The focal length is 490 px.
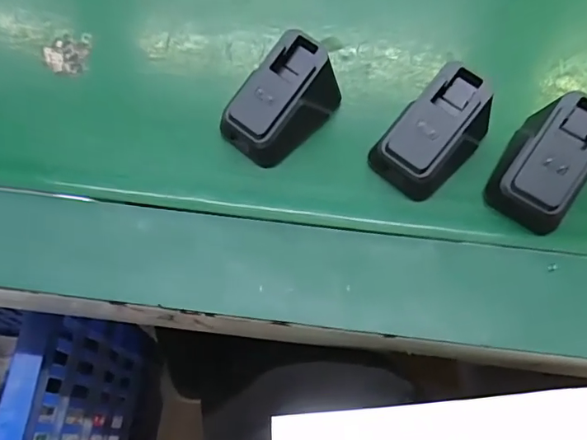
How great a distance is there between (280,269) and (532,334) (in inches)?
5.10

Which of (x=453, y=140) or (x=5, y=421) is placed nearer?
(x=453, y=140)

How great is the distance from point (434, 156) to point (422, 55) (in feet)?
0.311

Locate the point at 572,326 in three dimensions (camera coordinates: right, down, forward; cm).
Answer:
(13.8, 5.3, 24.3)

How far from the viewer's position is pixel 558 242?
0.258m

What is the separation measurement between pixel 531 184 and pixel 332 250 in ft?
0.354

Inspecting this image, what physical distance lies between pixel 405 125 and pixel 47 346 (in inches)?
10.37

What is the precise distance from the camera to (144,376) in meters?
0.606

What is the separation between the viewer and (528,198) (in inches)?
9.99

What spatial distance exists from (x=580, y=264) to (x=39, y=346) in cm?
31.9

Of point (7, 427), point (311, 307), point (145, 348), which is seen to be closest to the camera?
point (311, 307)

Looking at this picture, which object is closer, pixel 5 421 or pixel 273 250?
pixel 273 250

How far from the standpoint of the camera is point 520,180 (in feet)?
0.834

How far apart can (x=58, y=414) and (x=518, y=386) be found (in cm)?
32.9

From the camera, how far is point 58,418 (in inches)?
14.86

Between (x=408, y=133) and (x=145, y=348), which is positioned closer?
(x=408, y=133)

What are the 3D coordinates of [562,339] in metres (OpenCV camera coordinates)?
(0.133, 0.059, 0.243)

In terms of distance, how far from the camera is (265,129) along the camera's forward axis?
261 mm

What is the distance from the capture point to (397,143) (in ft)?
0.853

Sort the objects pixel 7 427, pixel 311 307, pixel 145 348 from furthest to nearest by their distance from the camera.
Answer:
pixel 145 348 → pixel 7 427 → pixel 311 307

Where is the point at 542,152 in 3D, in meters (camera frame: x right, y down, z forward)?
(0.129, -0.035, 0.253)

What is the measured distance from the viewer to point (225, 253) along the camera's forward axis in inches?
9.75

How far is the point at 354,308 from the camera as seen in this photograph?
240 millimetres
